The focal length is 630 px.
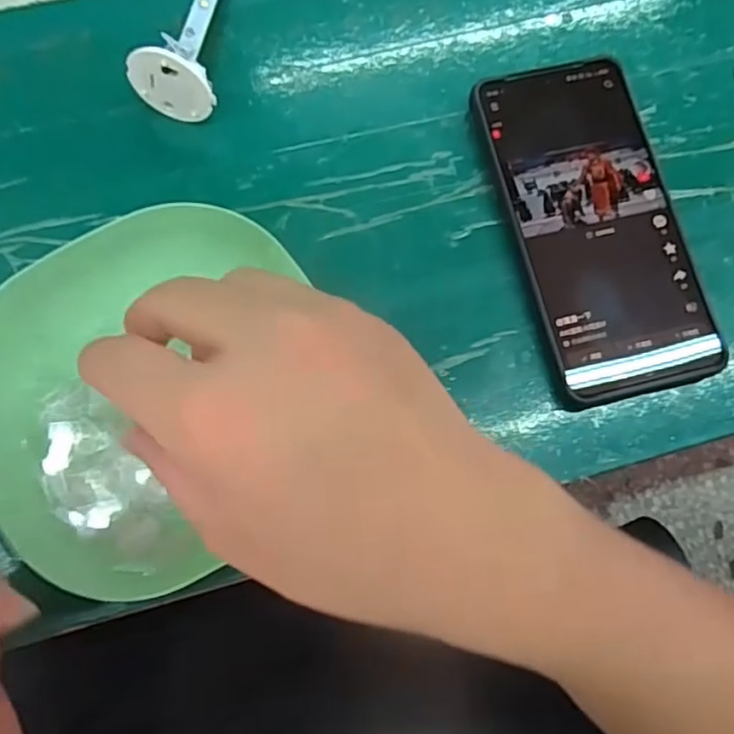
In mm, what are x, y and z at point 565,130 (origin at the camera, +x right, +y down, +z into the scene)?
(96, -113, 295)

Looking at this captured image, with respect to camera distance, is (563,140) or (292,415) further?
(563,140)

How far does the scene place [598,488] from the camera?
1003 mm

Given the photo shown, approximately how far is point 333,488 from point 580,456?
14.6 cm

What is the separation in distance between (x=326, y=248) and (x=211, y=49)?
0.403 feet

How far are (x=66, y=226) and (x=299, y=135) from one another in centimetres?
11.7

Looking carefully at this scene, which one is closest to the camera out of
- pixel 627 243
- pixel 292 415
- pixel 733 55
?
pixel 292 415

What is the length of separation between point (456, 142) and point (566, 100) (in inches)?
2.23

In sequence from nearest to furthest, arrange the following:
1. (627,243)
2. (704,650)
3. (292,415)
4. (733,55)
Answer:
1. (292,415)
2. (704,650)
3. (627,243)
4. (733,55)

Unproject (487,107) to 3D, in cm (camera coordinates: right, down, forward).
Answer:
(5.9, -12.5, 29.8)

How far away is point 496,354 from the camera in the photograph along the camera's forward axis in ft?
0.92

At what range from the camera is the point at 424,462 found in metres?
0.18

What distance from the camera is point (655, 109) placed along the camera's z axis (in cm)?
31.1

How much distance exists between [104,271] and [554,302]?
0.20 m

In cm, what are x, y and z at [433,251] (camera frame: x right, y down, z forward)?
(3.2, -5.5, 29.4)

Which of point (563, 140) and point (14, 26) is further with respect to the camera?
point (14, 26)

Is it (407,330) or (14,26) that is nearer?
(407,330)

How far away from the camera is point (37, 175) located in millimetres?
302

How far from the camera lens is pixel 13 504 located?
244mm

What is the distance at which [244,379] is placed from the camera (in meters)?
0.16

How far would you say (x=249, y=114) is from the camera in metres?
0.31

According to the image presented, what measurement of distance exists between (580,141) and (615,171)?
0.073 feet

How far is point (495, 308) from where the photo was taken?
28.7cm
